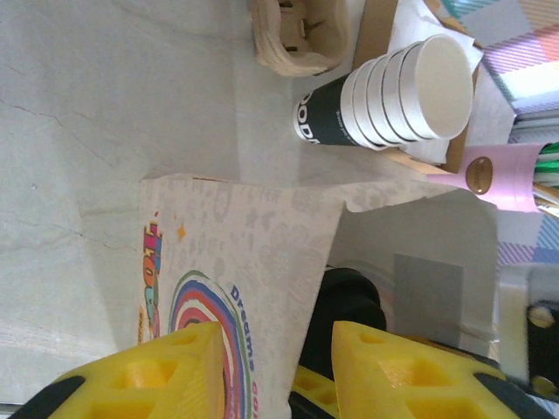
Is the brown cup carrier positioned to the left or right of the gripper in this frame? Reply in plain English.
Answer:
To reach the brown cup carrier, the hand has to go right.
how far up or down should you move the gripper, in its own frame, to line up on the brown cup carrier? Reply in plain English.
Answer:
Aligning the fingers with the brown cup carrier, as seen in the wrist camera, takes a vertical move of 8.1 cm up.
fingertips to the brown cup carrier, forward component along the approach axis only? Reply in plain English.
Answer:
The along-axis distance from the fingertips to the brown cup carrier works out to 36.2 cm.
